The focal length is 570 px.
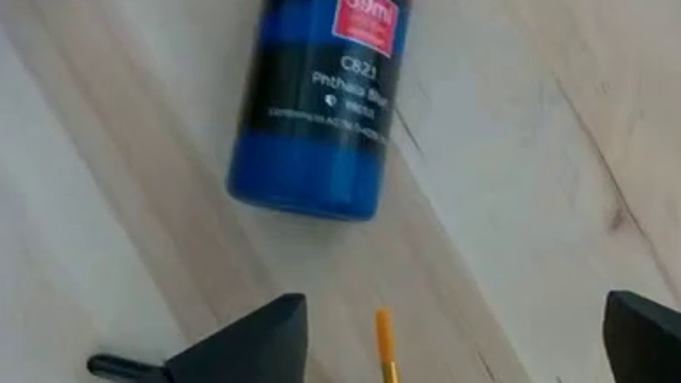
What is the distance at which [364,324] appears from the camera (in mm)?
143

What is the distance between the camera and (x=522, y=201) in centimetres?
14.2

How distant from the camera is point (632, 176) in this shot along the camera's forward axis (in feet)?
0.46

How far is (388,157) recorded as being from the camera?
0.15 meters

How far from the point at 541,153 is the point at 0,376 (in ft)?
0.48

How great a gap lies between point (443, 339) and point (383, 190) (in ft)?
0.13

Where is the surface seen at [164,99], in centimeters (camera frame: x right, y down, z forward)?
(-4.4, -2.3, 15.4)

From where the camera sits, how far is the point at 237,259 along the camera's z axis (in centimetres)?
14.8

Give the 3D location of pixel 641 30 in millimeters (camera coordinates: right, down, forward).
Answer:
(79, -42, 142)

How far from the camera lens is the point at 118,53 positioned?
156 mm

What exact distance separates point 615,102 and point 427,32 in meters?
0.05

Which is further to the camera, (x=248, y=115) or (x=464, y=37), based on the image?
(x=464, y=37)

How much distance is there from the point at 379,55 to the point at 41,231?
0.10m

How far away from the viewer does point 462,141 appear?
0.474ft

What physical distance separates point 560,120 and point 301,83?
0.07 m

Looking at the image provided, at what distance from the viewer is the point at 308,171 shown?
11.8 centimetres

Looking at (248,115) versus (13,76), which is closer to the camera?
(248,115)

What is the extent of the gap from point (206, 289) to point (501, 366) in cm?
7.7

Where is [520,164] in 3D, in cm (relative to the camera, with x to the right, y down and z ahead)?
(4.6, -0.7, 14.2)

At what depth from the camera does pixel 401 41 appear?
12.8 centimetres

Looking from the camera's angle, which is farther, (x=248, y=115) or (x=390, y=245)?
(x=390, y=245)
